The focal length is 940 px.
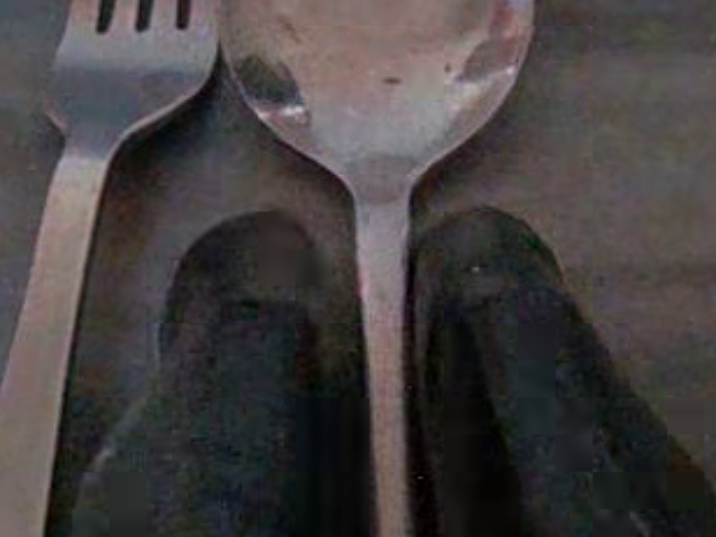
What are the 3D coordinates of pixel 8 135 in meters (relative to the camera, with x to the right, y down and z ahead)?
(-0.042, -0.016, 0.109)

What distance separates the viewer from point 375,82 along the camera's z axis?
122 mm

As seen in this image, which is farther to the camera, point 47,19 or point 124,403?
point 47,19

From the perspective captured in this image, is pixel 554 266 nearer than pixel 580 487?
No

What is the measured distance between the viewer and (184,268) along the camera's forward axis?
0.100 m

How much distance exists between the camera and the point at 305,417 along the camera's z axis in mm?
70

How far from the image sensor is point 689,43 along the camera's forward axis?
11.9 centimetres

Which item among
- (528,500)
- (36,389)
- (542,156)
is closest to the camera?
(528,500)

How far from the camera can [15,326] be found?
9.4cm

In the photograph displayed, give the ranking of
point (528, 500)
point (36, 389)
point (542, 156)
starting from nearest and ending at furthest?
point (528, 500)
point (36, 389)
point (542, 156)

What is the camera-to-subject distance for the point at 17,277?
98 mm

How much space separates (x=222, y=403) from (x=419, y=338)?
0.102ft

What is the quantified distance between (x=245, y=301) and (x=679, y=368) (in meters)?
0.044

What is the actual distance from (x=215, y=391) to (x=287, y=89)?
6.1 centimetres

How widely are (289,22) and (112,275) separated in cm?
4.3

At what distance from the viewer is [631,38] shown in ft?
0.390

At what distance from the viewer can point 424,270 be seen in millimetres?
99

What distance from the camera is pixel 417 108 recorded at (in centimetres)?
12.0

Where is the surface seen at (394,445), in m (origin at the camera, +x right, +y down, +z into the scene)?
(0.003, 0.017, 0.093)

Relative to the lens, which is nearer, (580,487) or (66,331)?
(580,487)

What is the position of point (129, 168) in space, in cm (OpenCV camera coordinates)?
(-2.8, -1.2, 11.3)
